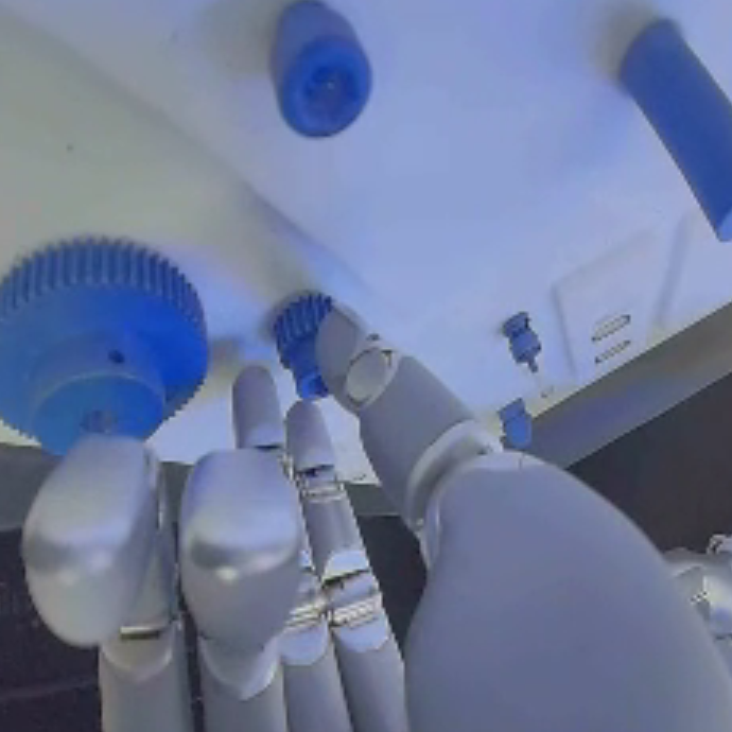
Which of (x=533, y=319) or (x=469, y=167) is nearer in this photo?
(x=469, y=167)

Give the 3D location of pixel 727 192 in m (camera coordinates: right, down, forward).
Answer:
(0.064, -0.030, 0.061)

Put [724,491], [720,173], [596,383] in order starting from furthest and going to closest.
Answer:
1. [724,491]
2. [596,383]
3. [720,173]

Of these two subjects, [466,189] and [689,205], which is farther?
[689,205]

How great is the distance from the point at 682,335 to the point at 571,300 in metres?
0.206

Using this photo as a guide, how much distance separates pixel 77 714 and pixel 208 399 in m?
0.582

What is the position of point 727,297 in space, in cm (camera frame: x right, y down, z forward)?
(25.9, -5.7, 24.7)

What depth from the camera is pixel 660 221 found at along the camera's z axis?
155mm

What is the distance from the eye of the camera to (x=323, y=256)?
0.122 meters

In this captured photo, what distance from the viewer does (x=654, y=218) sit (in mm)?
153

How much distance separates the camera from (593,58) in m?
0.070

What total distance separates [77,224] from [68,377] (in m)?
0.026

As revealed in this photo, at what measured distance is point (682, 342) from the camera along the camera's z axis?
12.09 inches

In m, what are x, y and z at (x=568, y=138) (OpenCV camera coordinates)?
(0.043, -0.043, 0.087)

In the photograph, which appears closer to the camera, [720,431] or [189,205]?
[189,205]

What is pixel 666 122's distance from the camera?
71mm

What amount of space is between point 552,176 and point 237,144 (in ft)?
0.233

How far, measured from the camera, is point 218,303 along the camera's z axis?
0.394ft

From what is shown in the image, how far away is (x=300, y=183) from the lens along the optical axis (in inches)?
3.26

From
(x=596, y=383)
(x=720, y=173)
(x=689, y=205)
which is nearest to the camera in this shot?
(x=720, y=173)

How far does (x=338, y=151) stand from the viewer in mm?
79

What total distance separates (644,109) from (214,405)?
152 millimetres

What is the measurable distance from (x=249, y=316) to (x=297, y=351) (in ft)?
0.056
